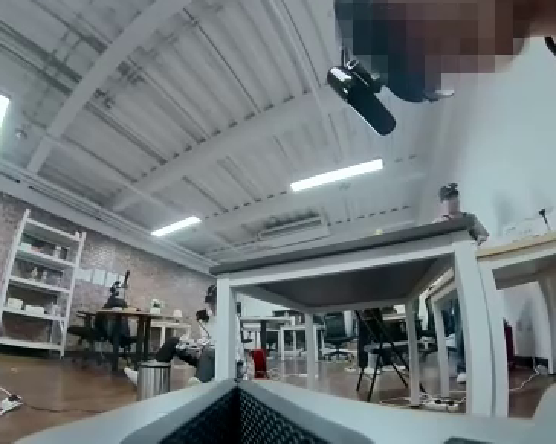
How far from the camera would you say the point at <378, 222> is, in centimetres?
490.1 centimetres.
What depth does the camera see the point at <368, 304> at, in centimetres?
140.2 centimetres.
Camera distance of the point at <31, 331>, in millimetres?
1925 millimetres.
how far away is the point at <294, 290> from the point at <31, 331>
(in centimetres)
388.9 centimetres.
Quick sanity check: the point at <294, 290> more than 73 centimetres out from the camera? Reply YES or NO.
YES.
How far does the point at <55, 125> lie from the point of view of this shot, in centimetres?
181.7 centimetres.
